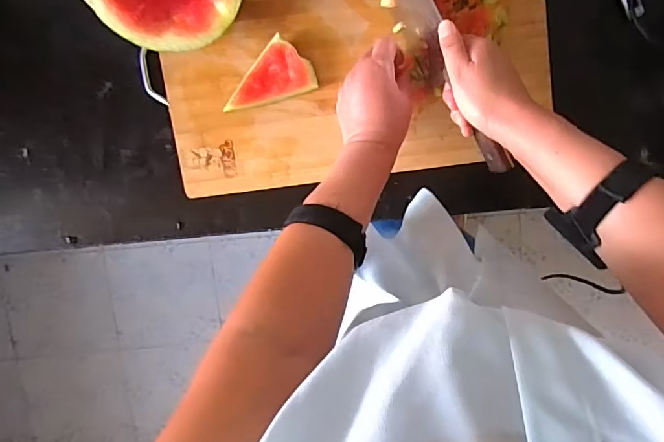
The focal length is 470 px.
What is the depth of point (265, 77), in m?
0.49
